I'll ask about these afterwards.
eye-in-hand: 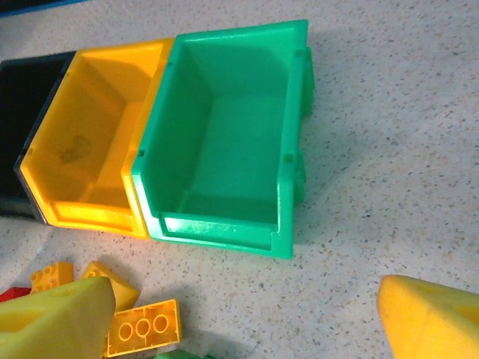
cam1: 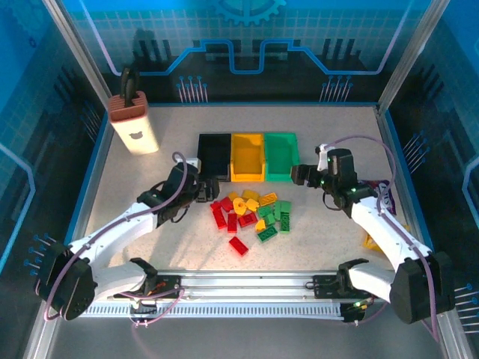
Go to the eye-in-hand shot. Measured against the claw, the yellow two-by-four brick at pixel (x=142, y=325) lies left.
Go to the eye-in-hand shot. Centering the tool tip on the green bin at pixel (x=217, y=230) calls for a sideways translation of 2.0 cm to the left.
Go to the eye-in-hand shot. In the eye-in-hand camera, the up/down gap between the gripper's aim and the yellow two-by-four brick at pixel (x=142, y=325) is 13.5 cm down.
